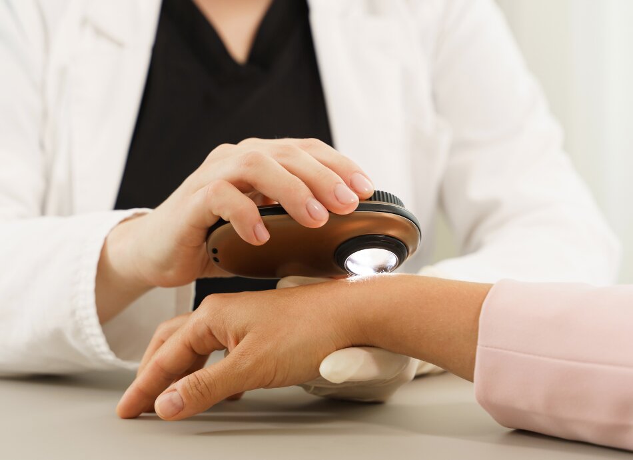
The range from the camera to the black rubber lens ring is 541 millimeters.
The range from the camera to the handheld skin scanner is 547 millimeters.
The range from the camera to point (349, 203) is 525 millimeters.
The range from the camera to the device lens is 563 millimeters.
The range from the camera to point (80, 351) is 654 millimeters.
